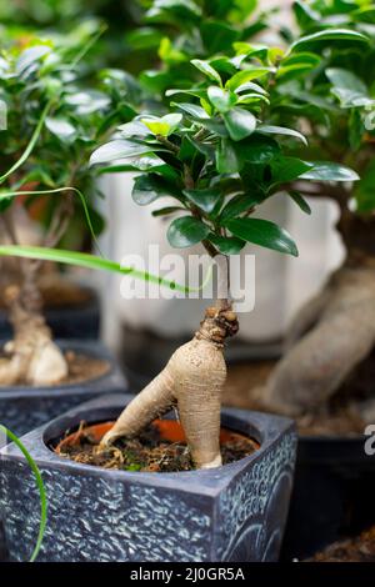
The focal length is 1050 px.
How far is it from the spot at (9, 85) over to the green leaf seen at (329, 38)? Reply in plain English. -> Around 212 mm.
How far is it from the glossy green leaf seen at (263, 234) over to the bulbous exposed root seen at (188, 391)? Reply in plain English. -> Around 100 mm.
How far is it from the spot at (159, 429) over to the spot at (364, 54)? Reply in plain English. -> Around 291 mm.
What's the depth of the green leaf seen at (329, 38) in this frame? Reply in plain English. -> The camera is 649 mm from the green leaf seen at (329, 38).
Estimate the depth separation of the spot at (364, 54) relative to the bulbous exposed root seen at (188, 391). Reply in plain English. -> The gap is 123 mm.
What's the camera's distance to the glossy green leaf seen at (263, 234)? Reply in plain English. -> It's 575 mm away.
Camera distance of the spot at (58, 370)? Reply in plain English. -> I'd estimate 779 mm.
